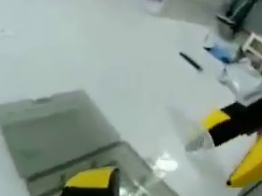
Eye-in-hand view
Q: Please tell me the depth of the spot at pixel (x=194, y=95) as seen from the camera.
A: Roughly 0.592m
Q: Let me know the depth of the spot at pixel (x=112, y=129).
A: Roughly 0.325m
Q: What is the distance between the camera and the fixture at (x=81, y=156)?
A: Roughly 0.266m
Q: How far off is the fixture at (x=81, y=156) from the spot at pixel (x=186, y=96)?
A: Roughly 0.379m
Q: Let me know the depth of the spot at pixel (x=196, y=31).
A: Roughly 1.264m
Q: Would you say the spot at pixel (x=72, y=117) or the spot at pixel (x=186, y=96) is farther from the camera?
A: The spot at pixel (x=186, y=96)
Q: What's the distance between the spot at pixel (x=194, y=95) and the spot at pixel (x=222, y=138)?
A: Roughly 0.432m
Q: Tell me the distance from the viewpoint to the spot at pixel (x=255, y=129).
A: Roughly 0.183m
